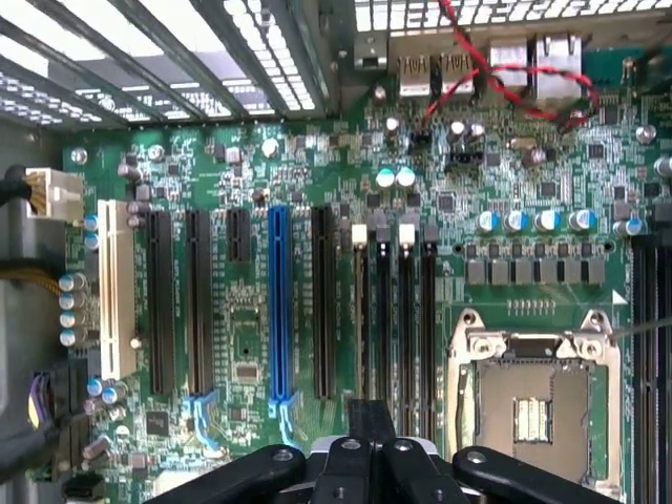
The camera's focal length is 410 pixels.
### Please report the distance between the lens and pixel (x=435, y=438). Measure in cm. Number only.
19.3

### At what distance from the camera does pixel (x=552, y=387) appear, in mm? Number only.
187

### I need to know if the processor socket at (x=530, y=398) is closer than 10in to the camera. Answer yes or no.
Yes

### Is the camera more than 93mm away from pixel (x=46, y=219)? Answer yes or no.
Yes

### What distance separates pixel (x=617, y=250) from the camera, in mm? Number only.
185

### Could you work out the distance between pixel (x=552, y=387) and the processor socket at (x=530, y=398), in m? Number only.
0.011

